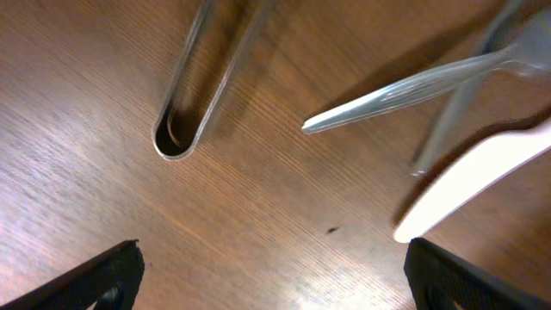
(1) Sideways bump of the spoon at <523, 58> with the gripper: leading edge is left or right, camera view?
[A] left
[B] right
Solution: [B] right
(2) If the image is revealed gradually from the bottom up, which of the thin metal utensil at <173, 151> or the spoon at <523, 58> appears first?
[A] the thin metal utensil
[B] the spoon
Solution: [A] the thin metal utensil
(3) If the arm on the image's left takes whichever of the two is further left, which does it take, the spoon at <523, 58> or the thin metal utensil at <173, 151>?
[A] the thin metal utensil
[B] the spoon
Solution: [A] the thin metal utensil
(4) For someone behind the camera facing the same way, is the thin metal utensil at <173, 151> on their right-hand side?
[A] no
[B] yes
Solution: [A] no
